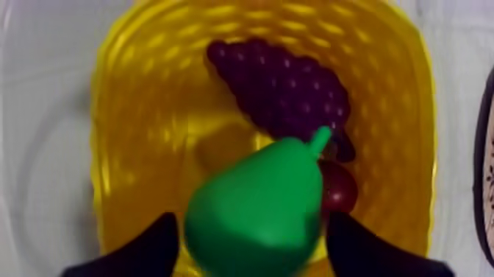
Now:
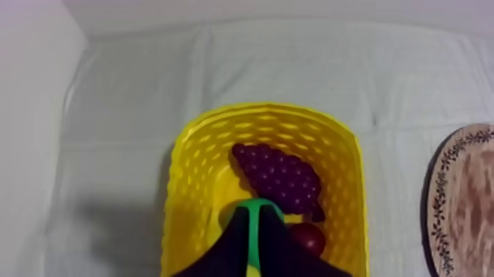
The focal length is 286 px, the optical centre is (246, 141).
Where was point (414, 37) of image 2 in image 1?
out of view
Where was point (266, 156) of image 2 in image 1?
[262, 59]
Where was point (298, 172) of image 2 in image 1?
[315, 86]
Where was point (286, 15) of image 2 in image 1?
out of view
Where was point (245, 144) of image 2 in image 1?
[228, 40]
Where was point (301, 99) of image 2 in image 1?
out of view
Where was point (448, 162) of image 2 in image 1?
out of view
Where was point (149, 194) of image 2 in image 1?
hidden
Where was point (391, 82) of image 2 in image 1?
out of view
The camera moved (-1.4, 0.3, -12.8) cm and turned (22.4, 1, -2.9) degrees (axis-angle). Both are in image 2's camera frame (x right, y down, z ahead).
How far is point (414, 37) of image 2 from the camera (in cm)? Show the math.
Same point in image 1: out of view, so can't triangulate
Estimated depth: about 43.0 cm
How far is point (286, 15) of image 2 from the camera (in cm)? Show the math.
Same point in image 1: out of view, so can't triangulate
Estimated depth: about 45.0 cm
